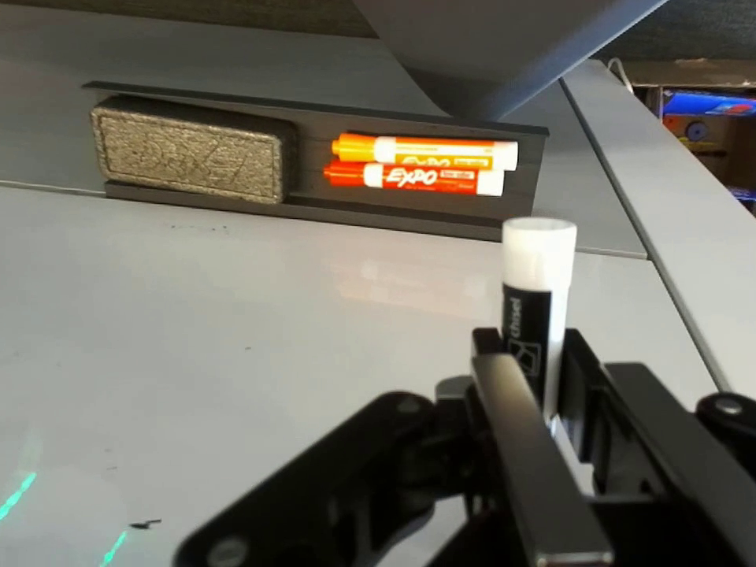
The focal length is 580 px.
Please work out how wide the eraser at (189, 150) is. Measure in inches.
It measures about 2.3 inches.
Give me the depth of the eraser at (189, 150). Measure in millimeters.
That's 383 millimeters.
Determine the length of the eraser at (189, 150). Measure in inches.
It's 5.3 inches long.
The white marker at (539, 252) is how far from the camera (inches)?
It's roughly 5.5 inches from the lens.
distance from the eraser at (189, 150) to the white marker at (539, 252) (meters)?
Straight line: 0.315 meters.
